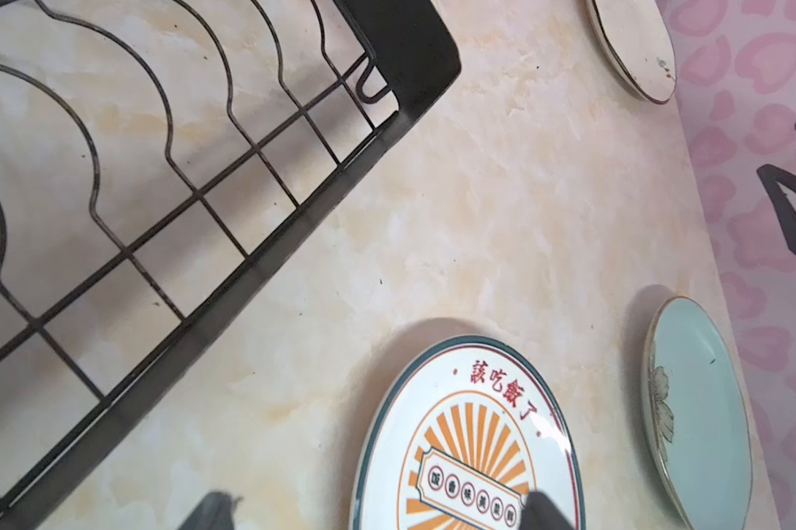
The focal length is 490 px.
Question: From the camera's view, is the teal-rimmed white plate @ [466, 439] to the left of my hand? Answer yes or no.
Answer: No.

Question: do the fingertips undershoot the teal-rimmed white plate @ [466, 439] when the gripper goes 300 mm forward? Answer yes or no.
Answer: No.

